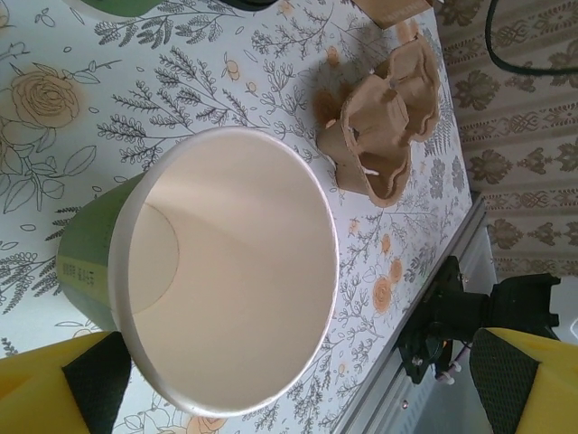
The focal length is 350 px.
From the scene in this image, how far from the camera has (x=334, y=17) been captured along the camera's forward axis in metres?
0.340

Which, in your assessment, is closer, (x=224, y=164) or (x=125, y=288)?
(x=125, y=288)

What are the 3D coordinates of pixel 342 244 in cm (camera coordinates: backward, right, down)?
(-33.3, 4.8, 2.5)

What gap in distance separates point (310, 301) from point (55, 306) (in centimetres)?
12.1

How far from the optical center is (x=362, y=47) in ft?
1.236

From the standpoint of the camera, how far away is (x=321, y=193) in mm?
137

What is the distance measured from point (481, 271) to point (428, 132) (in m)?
0.393

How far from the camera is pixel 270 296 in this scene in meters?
0.155

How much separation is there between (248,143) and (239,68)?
0.160 m

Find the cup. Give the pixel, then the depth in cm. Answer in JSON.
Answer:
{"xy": [226, 271], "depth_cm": 18.0}

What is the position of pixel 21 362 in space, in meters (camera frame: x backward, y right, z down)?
(-0.074, -0.058, 0.031)

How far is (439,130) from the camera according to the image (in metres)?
0.528

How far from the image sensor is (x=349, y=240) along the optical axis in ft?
1.120

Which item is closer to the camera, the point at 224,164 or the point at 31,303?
the point at 224,164

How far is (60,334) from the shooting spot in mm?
165

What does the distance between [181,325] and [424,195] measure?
0.395 m

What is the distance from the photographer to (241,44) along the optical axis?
253 mm

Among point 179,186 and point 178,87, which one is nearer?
point 179,186
